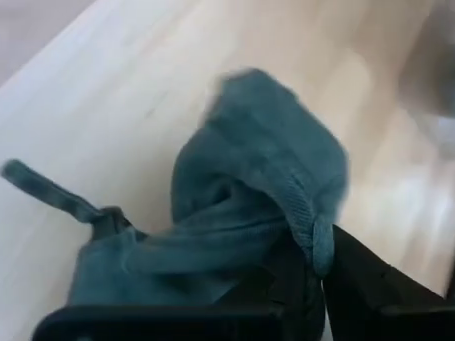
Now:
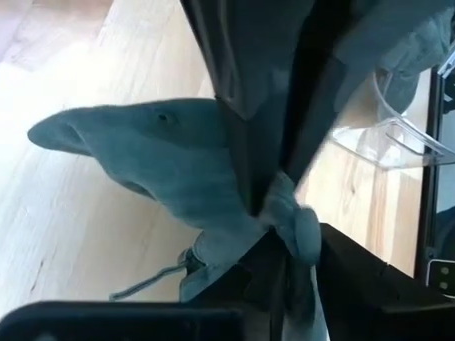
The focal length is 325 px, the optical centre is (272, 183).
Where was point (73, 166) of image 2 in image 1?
[208, 30]
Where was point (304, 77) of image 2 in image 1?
moved
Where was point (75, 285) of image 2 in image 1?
[181, 127]
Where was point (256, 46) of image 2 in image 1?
moved
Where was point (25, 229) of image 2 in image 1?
[157, 61]
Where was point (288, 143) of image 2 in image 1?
moved
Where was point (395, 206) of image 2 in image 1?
[447, 195]
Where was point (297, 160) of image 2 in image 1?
moved
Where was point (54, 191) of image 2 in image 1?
[188, 42]
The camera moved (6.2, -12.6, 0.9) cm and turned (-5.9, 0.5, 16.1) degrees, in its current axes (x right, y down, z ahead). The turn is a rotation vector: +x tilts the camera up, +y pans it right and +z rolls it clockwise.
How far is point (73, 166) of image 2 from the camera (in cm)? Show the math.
Match in image 1: (208, 30)
Lens distortion: small
Without the rotation = (208, 30) rotated by (5.9, -0.5, -16.1) degrees = (155, 13)
Disparity in y = 13 - 166 = -153 px
Pixels from centre = 13 - 183 = -170 px
Depth = (focal length × move down - pixels from centre × move ahead) / disparity = (325 × (-12.6) - (-170) × 0.9) / (-153) = (-4095 - (-153)) / (-153) = -3942 / (-153) = 25.8 cm
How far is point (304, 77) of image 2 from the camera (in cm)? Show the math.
Match in image 1: it moved, so can't triangulate
Depth ≈ 9.0 cm
